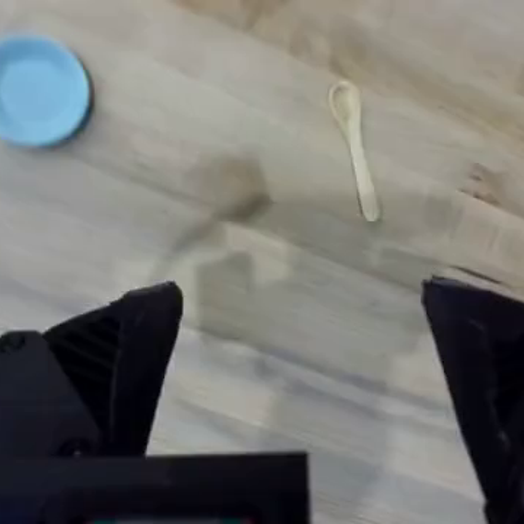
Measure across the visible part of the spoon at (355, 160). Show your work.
Actual size: about 11.0 cm
Edge pixels: (341, 80), (366, 219)
Apparent size = sqrt((366 - 341)^2 + (219 - 80)^2) = 141 px
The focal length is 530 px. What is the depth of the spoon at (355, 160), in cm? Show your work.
Depth = focal length * actual size / apparent size = 530 * 11.0 / 141 = 41.3 cm
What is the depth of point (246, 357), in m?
0.421
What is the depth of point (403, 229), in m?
0.432
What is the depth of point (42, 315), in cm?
39.8
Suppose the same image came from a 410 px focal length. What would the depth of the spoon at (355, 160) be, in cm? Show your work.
Depth = focal length * actual size / apparent size = 410 * 11.0 / 141 = 32.0 cm
